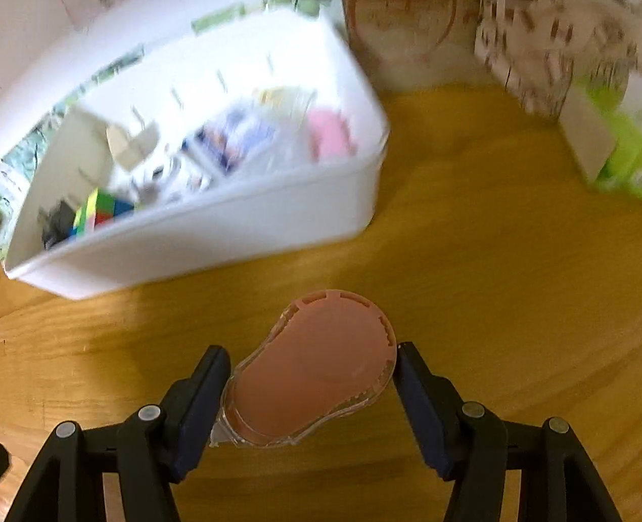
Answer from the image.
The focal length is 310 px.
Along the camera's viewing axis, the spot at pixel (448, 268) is 198 mm out.
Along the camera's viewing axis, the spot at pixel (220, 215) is 167 mm out.
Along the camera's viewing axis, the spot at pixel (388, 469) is 151 mm out.
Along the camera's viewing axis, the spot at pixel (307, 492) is 151 mm out.
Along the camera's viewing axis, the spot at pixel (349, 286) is 204 mm out.
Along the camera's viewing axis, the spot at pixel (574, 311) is 168 mm out.
